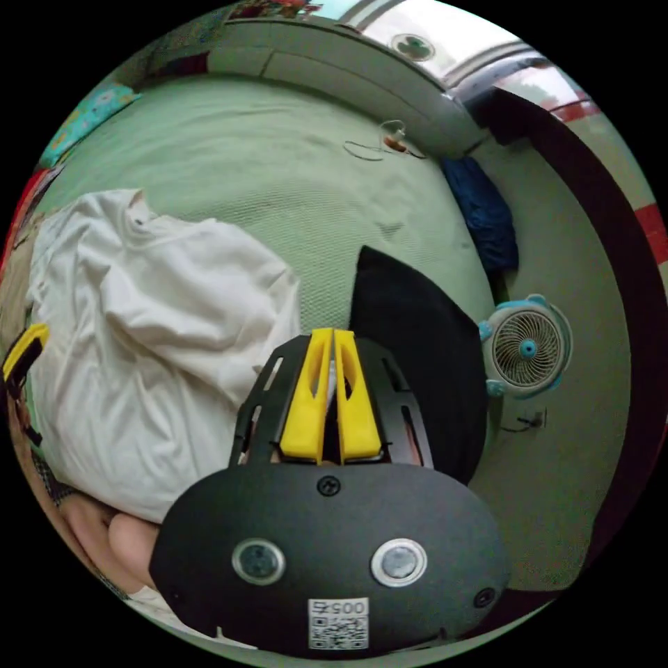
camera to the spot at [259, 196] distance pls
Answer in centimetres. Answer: Approximately 29.0 centimetres.
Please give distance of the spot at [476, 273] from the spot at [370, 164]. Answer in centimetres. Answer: Approximately 56.6 centimetres.
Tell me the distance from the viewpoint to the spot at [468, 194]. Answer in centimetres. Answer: Approximately 70.0 centimetres.
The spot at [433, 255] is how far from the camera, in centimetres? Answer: Approximately 49.7 centimetres.
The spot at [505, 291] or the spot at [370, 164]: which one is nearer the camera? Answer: The spot at [370, 164].
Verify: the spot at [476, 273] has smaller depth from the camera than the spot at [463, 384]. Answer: No.
